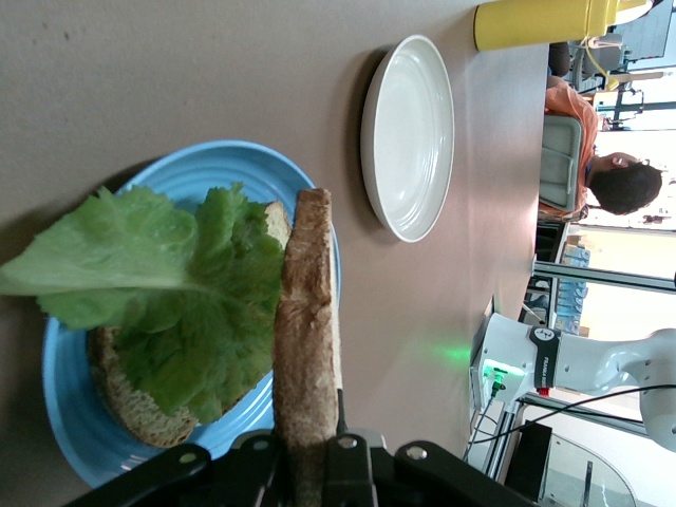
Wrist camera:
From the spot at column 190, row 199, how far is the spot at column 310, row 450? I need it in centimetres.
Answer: 15.6 cm or so.
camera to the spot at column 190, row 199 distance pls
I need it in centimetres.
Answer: 22.1 cm, roughly.
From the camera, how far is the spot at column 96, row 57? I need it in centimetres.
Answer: The spot at column 96, row 57 sits about 17.9 cm away.
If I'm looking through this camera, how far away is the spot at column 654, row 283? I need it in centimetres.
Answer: Depth: 122.9 cm.
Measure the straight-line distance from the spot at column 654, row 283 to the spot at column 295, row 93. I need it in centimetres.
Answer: Somewhere around 137.1 cm.
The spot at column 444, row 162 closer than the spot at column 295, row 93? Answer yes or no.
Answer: no
